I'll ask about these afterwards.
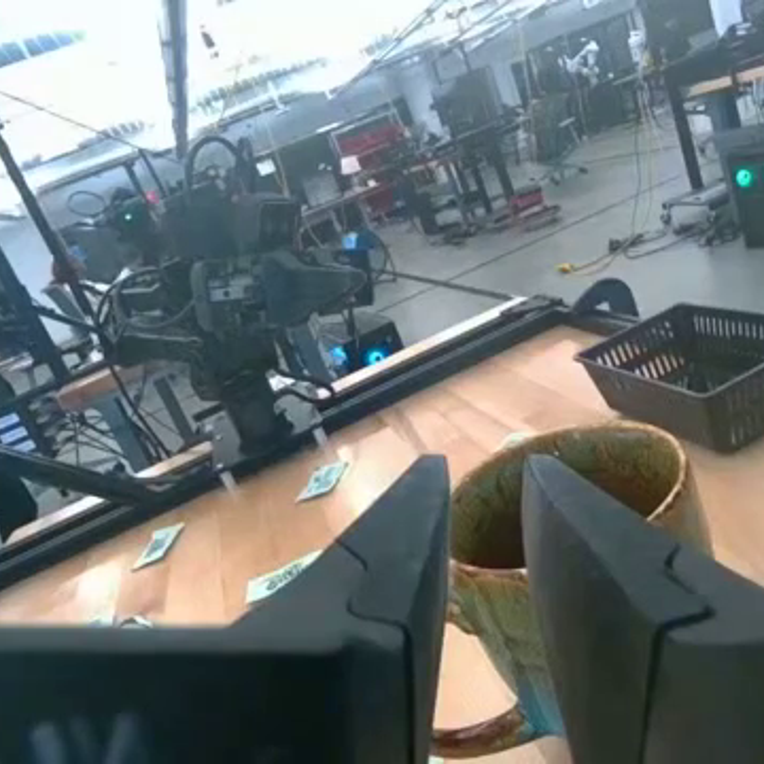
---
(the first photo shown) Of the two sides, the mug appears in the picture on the right.
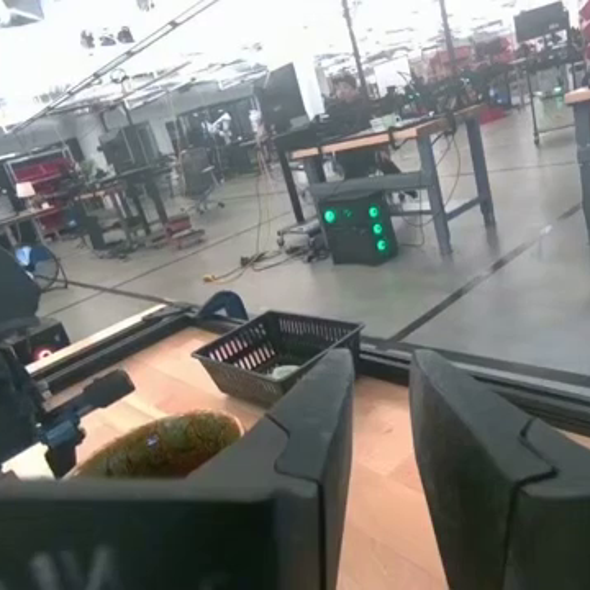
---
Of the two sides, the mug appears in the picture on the left.
